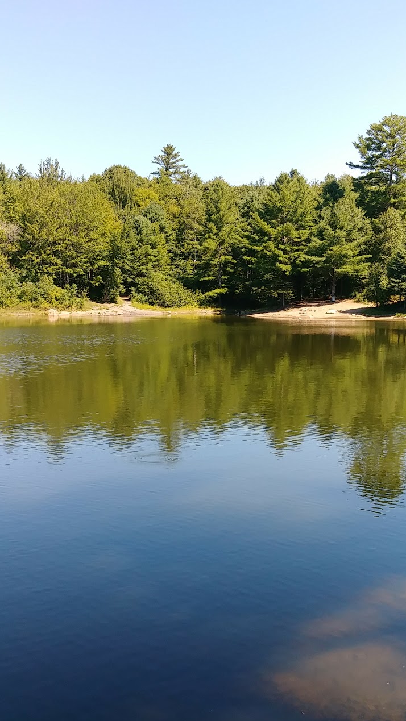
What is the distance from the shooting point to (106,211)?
79.6 m

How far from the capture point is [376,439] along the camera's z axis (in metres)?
14.8

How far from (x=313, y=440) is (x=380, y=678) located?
30.8 feet

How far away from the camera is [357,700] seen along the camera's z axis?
5421mm

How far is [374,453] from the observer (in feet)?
44.8

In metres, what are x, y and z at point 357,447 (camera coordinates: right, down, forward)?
(3.82, 2.16, 14.17)

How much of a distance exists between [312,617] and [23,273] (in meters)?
66.9

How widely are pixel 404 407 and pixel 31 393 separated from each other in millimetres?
12602

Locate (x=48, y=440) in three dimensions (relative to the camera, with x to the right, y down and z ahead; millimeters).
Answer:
(-3933, 2040, 14905)

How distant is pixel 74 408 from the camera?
18146 mm

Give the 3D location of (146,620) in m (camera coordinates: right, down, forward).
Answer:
(-0.66, 3.05, 6.77)

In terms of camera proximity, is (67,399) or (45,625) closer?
(45,625)

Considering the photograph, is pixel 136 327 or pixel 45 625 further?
pixel 136 327

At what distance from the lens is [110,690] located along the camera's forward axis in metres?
5.60

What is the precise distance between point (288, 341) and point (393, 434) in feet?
76.8

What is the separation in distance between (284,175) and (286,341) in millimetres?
36946

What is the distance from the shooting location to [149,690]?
5573mm

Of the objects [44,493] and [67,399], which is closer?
[44,493]

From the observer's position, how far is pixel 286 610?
695 cm

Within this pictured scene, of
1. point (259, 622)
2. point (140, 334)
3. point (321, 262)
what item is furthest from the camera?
point (321, 262)

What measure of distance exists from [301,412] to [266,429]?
2.22 meters

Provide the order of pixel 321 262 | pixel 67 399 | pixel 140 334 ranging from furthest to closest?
pixel 321 262 → pixel 140 334 → pixel 67 399

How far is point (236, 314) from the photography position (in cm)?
7271
